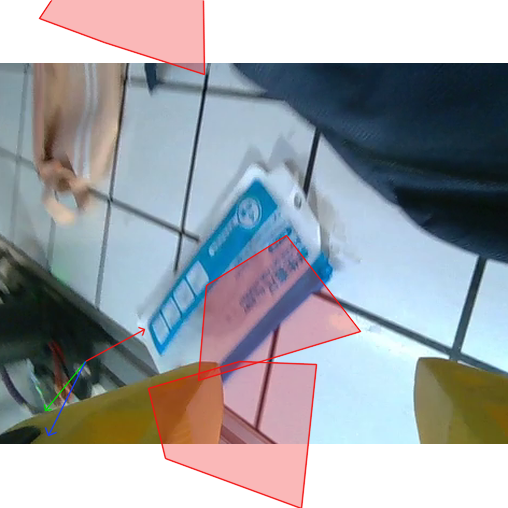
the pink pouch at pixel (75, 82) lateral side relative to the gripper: Left
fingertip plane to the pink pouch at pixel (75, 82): 311 millimeters
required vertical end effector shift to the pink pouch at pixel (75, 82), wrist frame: 21 millimeters up
